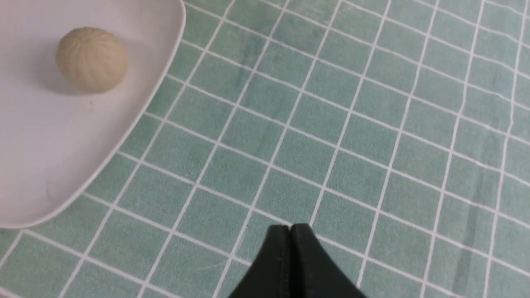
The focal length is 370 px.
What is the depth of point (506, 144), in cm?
35.4
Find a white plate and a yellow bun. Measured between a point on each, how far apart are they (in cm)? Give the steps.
White plate: at (65, 128), depth ≈ 30.5 cm
Yellow bun: at (91, 55), depth ≈ 28.7 cm
Difference across the image ≈ 6.2 cm
Depth difference = 30.5 − 28.7 = 1.8 cm
Distance = √(difference across the image² + depth difference²) = √(6.2² + 1.8²) = 6.5 cm
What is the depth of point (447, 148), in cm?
34.5
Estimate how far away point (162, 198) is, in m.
0.30
